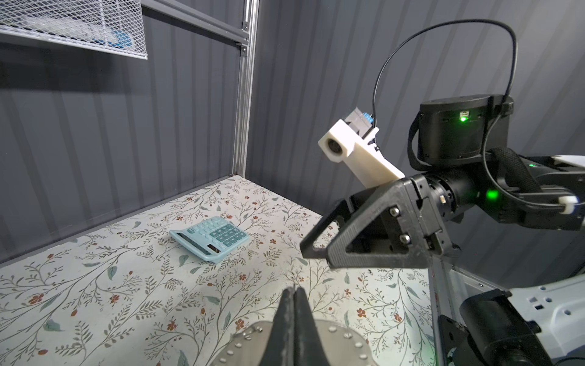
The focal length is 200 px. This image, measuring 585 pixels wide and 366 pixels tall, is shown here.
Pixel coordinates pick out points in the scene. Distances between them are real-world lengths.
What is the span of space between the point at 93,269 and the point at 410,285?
67.7cm

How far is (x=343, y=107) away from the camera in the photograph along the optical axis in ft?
2.021

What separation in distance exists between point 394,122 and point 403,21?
22.0 centimetres

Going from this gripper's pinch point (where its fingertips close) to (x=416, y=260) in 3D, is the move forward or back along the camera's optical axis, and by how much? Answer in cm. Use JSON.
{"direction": "forward", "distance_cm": 7.0}

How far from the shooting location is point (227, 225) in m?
0.535

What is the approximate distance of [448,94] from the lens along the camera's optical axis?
49.2 centimetres

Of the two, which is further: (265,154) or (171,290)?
(265,154)

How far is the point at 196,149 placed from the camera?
2.227 feet

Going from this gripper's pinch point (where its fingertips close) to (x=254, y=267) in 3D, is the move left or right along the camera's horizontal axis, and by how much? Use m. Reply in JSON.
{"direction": "left", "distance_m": 0.084}

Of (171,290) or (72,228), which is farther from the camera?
(72,228)

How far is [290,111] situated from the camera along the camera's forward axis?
703mm

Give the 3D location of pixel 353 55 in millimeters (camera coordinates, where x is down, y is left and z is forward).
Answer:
(-328, -167, 566)

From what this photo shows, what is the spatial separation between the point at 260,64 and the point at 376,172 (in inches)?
26.00

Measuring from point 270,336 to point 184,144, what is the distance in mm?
672

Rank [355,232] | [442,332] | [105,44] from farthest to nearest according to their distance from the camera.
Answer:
[442,332] > [105,44] > [355,232]

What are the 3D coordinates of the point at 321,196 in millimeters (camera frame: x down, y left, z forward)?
(45, -102, 739)

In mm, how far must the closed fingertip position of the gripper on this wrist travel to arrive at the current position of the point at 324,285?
402

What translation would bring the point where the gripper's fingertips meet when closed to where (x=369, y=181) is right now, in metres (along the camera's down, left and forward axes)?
(-0.053, -0.081, 0.120)

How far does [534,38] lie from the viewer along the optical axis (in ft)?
1.338

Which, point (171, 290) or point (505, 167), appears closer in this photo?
point (505, 167)

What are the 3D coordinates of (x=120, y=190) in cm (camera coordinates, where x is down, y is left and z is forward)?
(1.7, 43.5, 51.7)

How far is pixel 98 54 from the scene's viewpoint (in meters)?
0.403

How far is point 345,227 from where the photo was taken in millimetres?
165

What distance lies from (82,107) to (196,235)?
32.8cm

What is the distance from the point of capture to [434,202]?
6.96 inches

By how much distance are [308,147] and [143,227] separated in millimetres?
515

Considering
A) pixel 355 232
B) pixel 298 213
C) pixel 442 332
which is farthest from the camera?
pixel 298 213
